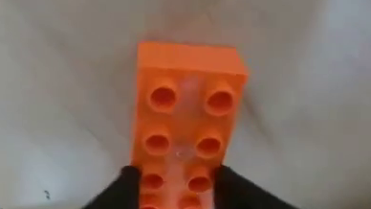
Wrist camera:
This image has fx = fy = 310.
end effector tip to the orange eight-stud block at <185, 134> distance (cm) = 2.2
